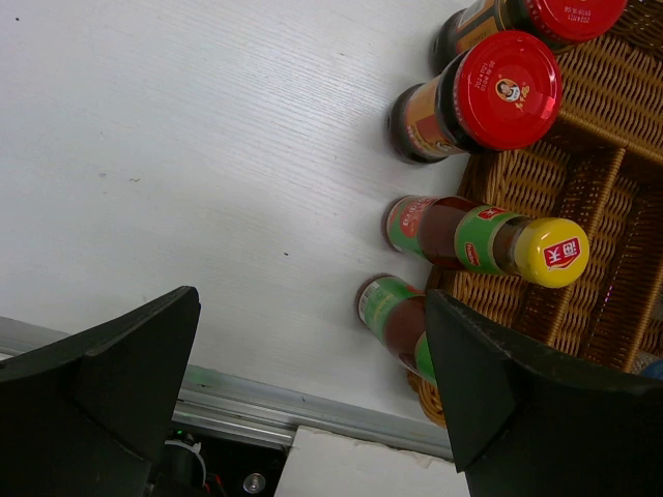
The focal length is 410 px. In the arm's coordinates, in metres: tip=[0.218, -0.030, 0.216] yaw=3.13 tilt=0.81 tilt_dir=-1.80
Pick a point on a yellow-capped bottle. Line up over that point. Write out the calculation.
Yellow-capped bottle: pixel (454, 232)
Spot straight below the gripper: (267, 247)
Offset right in the picture ≈ 0.104 m
Offset up in the picture ≈ 0.018 m
Picture right, in the arm's axes = (cos(yaw), sin(yaw)) = (cos(3.13), sin(3.13)) = (-1.000, 0.012)
Picture up, in the arm's axes = (-sin(yaw), cos(yaw)) = (-0.012, -1.000)
Move = offset right × picture right + offset up × picture up = 0.104 × (-1.000, 0.012) + 0.018 × (-0.012, -1.000) = (-0.104, -0.017) m
Goal = tip + move = (0.218, -0.030) + (-0.104, -0.017) = (0.114, -0.047) m
Distance to move = √((-0.104)² + (-0.017)²) = 0.105 m
Lined up before moving (within 0.02 m)? 0.105 ≥ 0.02, so no
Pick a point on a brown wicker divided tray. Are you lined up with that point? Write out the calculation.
Brown wicker divided tray: pixel (593, 173)
Spot straight below the gripper: (267, 247)
Offset right in the picture ≈ 0.284 m
Offset up in the picture ≈ 0.064 m
Picture right, in the arm's axes = (cos(yaw), sin(yaw)) = (cos(3.13), sin(3.13)) = (-1.000, 0.012)
Picture up, in the arm's axes = (-sin(yaw), cos(yaw)) = (-0.012, -1.000)
Move = offset right × picture right + offset up × picture up = 0.284 × (-1.000, 0.012) + 0.064 × (-0.012, -1.000) = (-0.285, -0.061) m
Goal = tip + move = (0.218, -0.030) + (-0.285, -0.061) = (-0.067, -0.091) m
Distance to move = √((-0.285)² + (-0.061)²) = 0.291 m
Lined up (within 0.02 m)? 0.291 ≥ 0.02, so no
